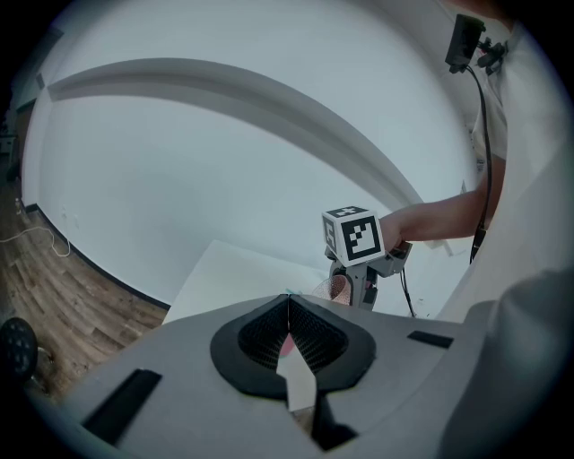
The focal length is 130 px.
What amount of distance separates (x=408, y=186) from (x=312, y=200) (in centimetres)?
64.1

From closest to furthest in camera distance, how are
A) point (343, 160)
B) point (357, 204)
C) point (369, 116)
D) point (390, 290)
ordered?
point (369, 116), point (343, 160), point (357, 204), point (390, 290)

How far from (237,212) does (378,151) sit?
77.4 centimetres

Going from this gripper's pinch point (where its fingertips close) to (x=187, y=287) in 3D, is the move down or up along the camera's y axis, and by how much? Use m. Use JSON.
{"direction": "down", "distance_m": 0.103}

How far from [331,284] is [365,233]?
13.5 cm

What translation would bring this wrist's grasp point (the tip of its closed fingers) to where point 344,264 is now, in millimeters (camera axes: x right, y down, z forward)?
(67, -8, 61)

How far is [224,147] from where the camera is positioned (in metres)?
0.541

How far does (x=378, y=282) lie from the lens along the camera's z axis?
1058mm

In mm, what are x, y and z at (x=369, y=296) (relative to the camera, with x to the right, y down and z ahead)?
(126, 104, 183)

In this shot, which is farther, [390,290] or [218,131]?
[390,290]

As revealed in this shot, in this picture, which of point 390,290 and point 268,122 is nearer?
point 268,122

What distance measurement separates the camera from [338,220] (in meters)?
0.172

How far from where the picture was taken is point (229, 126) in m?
0.515

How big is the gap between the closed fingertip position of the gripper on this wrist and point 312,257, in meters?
0.724

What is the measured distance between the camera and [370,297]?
0.183 metres

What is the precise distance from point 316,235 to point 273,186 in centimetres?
36.0

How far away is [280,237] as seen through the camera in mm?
728

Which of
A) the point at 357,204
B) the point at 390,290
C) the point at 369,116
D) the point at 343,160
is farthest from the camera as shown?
the point at 390,290

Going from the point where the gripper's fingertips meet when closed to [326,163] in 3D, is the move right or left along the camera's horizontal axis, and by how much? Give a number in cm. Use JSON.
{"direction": "right", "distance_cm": 19.4}

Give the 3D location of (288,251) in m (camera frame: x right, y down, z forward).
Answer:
(-0.002, 0.120, 0.764)

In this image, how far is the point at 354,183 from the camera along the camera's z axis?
725 mm

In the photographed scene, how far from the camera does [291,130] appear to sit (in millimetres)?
576

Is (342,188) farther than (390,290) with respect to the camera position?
No

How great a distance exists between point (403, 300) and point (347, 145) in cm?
191.0

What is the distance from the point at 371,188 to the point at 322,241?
464 millimetres

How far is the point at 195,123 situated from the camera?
472mm

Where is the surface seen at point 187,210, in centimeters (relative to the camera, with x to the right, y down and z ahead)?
(-50.7, -10.2, 58.8)
